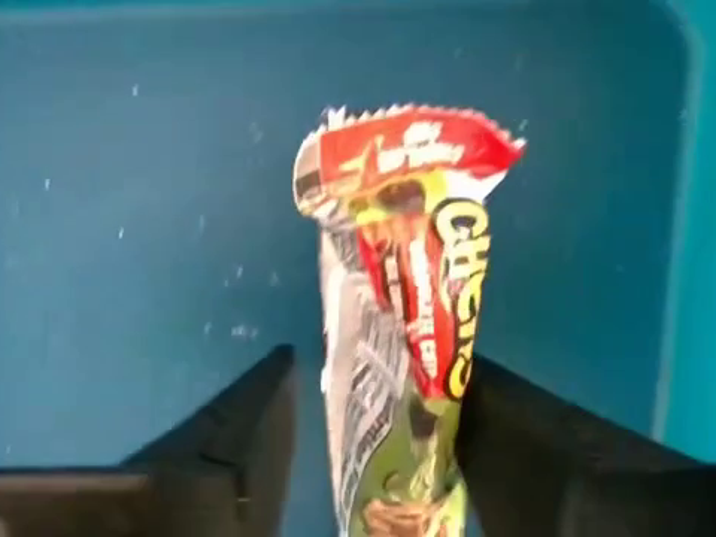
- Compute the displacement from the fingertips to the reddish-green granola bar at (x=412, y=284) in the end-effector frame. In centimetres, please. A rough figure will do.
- The reddish-green granola bar at (x=412, y=284) is 1 cm right, 3 cm up and 2 cm back.
